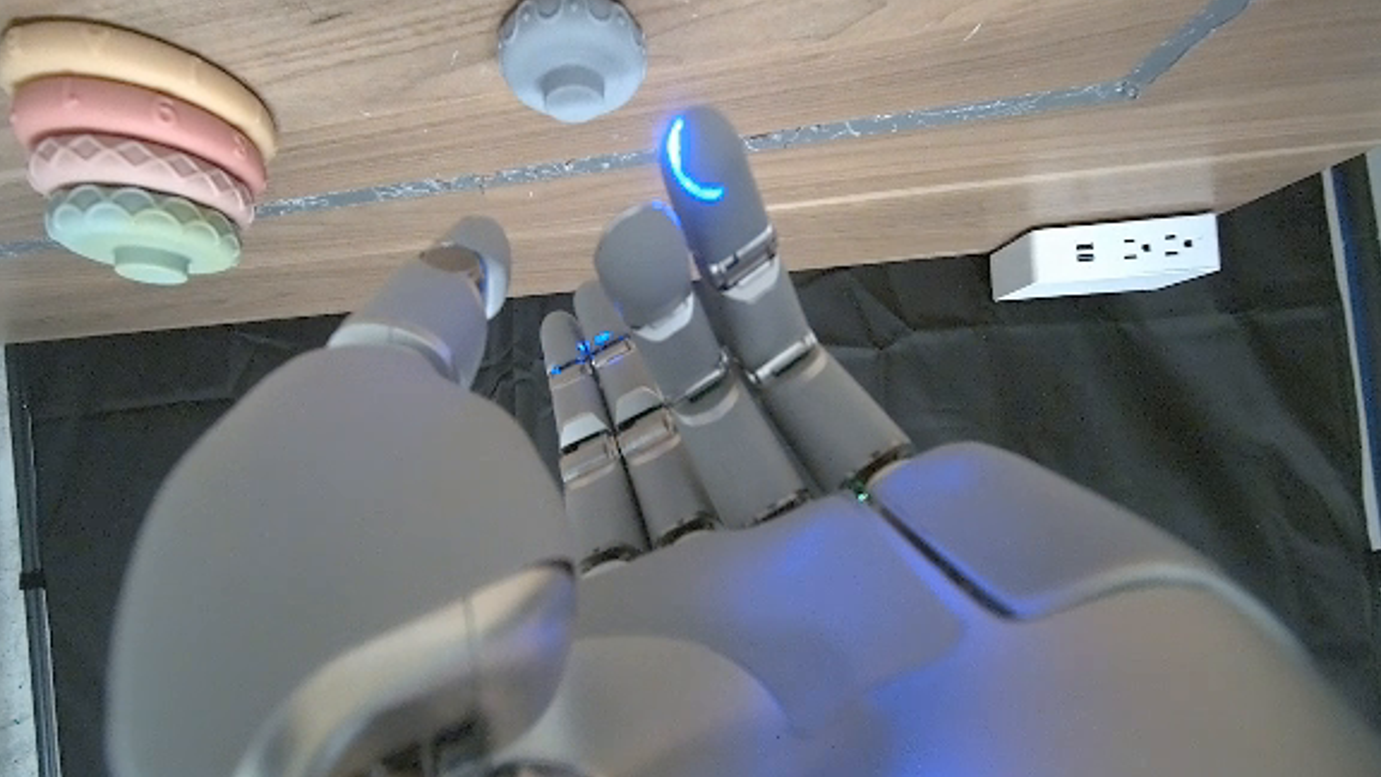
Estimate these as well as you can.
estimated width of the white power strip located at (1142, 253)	56 mm
